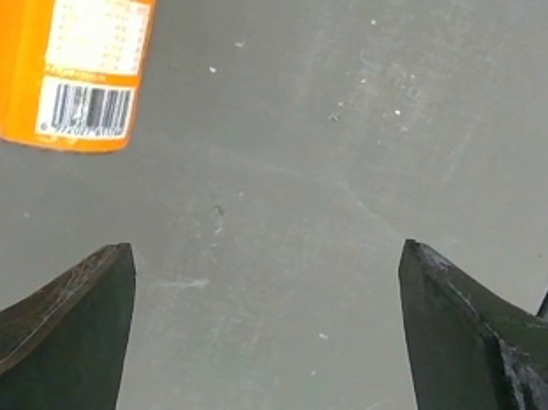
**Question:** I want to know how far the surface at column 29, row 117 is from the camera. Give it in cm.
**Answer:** 23.4 centimetres

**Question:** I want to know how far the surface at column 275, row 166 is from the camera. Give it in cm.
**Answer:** 31.8 centimetres

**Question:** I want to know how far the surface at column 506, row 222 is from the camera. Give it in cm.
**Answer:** 33.5 centimetres

